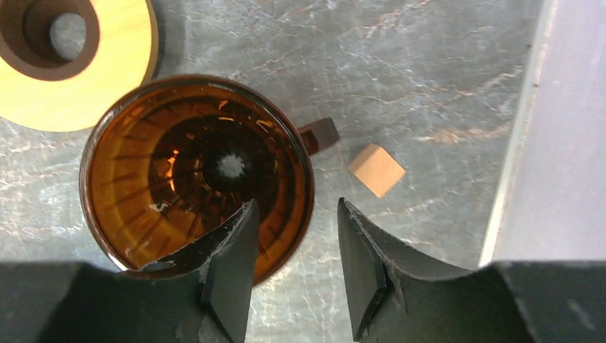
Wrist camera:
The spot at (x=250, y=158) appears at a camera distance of 20.3 cm.
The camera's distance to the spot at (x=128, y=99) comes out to 12.6 cm.
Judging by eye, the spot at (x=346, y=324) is 24.8 cm from the camera.
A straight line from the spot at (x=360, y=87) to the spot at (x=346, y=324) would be 18.5 cm long.
